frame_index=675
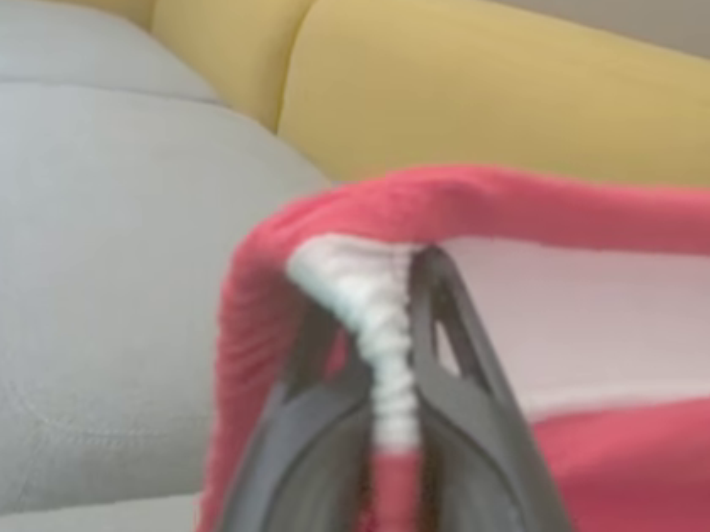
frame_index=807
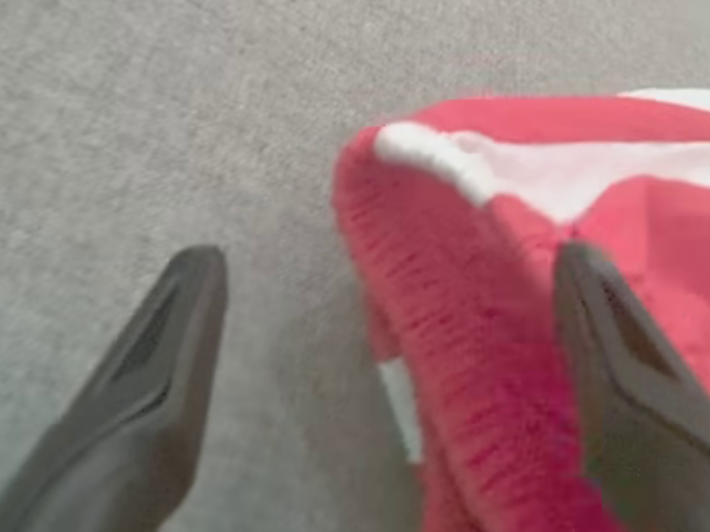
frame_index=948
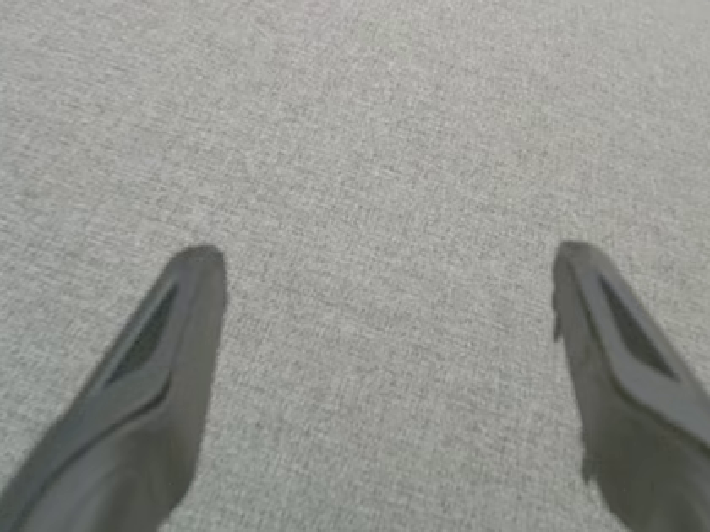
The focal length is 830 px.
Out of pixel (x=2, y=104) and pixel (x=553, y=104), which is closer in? The closer one is pixel (x=2, y=104).
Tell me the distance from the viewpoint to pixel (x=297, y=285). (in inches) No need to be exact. Close to 8 inches.
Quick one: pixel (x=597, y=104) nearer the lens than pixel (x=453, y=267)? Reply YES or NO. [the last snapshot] NO
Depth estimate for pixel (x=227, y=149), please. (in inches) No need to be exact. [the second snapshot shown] 6 inches, roughly.
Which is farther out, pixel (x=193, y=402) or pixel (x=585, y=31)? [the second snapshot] That's pixel (x=585, y=31).
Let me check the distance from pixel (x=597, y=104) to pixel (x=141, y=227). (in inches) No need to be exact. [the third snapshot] They're about 7 inches apart.
